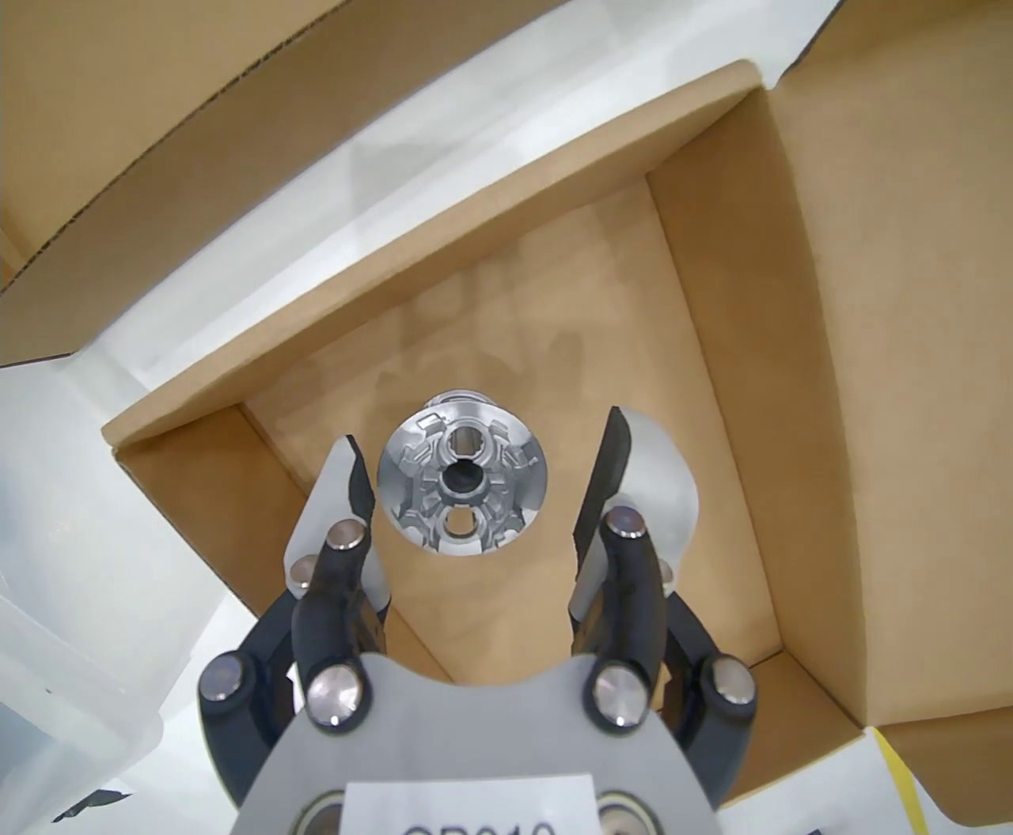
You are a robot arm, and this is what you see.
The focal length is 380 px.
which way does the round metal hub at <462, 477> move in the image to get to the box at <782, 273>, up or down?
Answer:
Up.
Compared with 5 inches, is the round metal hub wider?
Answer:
No.
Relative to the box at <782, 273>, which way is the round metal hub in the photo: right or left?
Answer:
Left.
